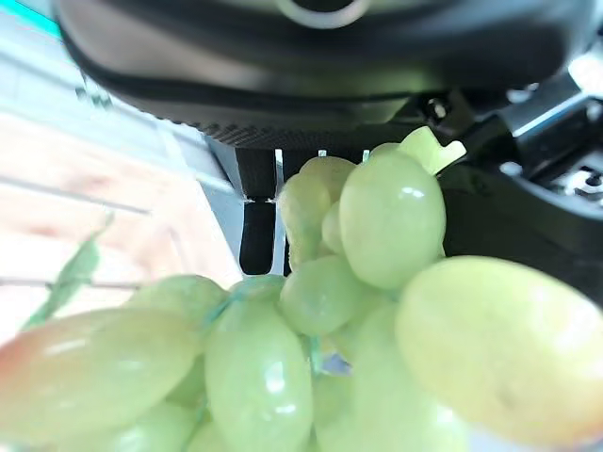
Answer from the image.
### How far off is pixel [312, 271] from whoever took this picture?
Roughly 7.1cm

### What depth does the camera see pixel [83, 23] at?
Roughly 4.5cm

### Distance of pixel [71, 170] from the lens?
Roughly 28.5cm

